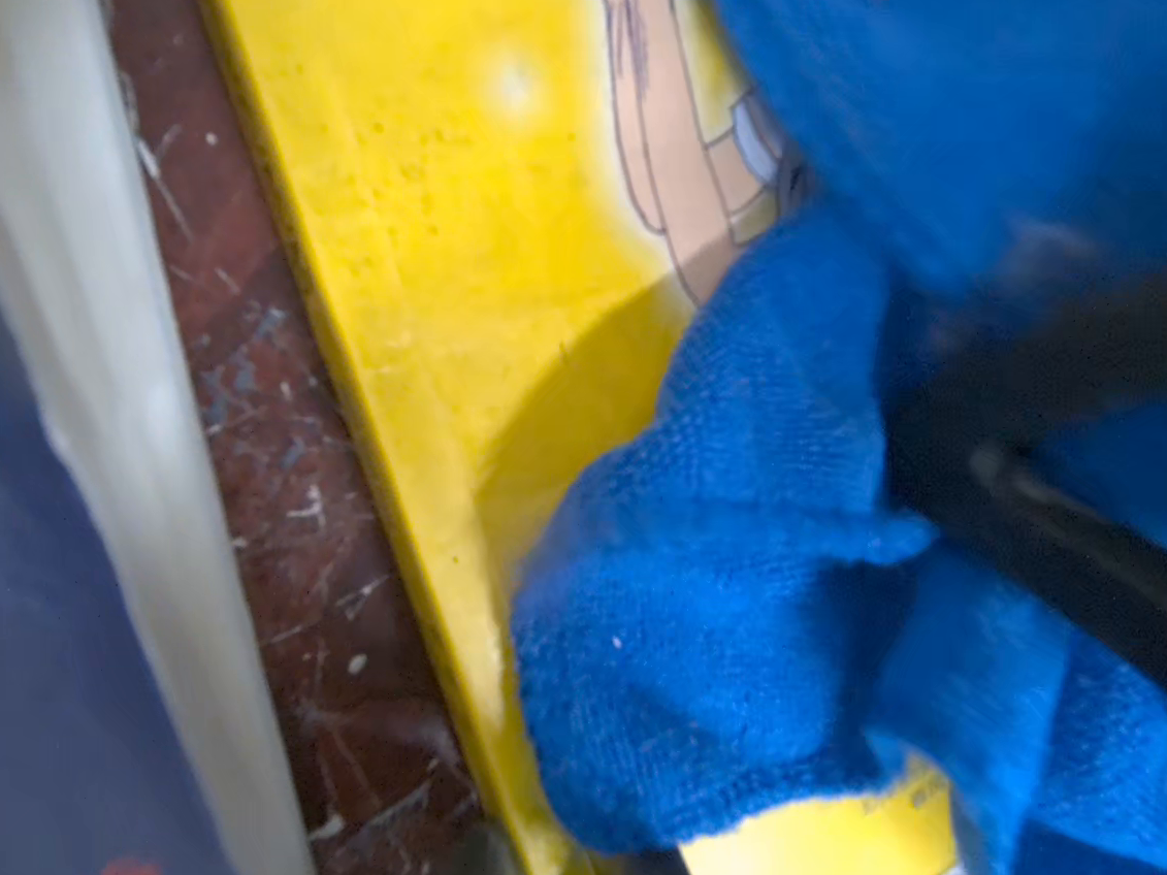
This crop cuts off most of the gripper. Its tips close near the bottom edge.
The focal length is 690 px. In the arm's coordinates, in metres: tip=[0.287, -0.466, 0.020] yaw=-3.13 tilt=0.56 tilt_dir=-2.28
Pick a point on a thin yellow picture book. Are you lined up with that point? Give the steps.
Thin yellow picture book: pixel (435, 166)
Where the gripper would land: (563, 849)
Error right in the picture ≈ -0.017 m
Error up in the picture ≈ 0.083 m
Picture right, in the arm's axes = (cos(yaw), sin(yaw)) = (cos(-3.13), sin(-3.13)) = (-1.000, -0.012)
Picture up, in the arm's axes = (-sin(yaw), cos(yaw)) = (0.012, -1.000)
Move = error right * picture right + error up * picture up = -0.017 * (-1.000, -0.012) + 0.083 * (0.012, -1.000) = (0.018, -0.083) m
Target = tip + move = (0.287, -0.466) + (0.018, -0.083) = (0.305, -0.549) m
Length of the move = sqrt(0.018^2 + (-0.083)^2) = 0.085 m
Lined up (within 0.02 m)? 0.085 >= 0.02, so no
